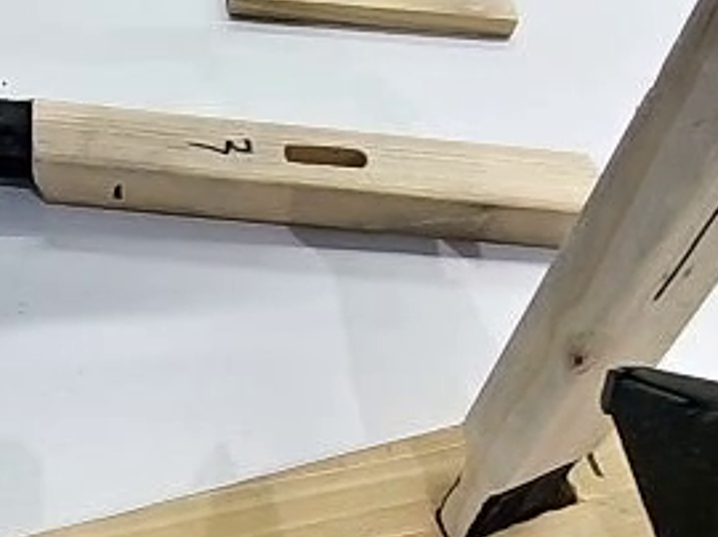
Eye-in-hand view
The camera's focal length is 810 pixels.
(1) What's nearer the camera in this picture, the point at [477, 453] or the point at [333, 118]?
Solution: The point at [477, 453].
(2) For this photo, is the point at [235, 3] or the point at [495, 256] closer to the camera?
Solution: The point at [495, 256].
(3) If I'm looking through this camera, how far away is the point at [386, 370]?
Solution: About 0.282 metres.
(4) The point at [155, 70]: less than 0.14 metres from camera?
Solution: No.
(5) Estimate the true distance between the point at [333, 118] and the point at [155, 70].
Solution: About 0.079 metres.
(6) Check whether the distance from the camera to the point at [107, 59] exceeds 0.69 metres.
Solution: No.
